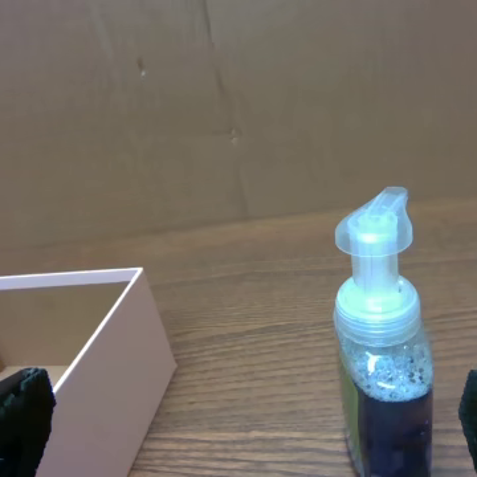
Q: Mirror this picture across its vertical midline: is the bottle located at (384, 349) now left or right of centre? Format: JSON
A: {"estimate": "left"}
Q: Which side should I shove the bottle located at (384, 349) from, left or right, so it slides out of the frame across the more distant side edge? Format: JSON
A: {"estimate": "right"}
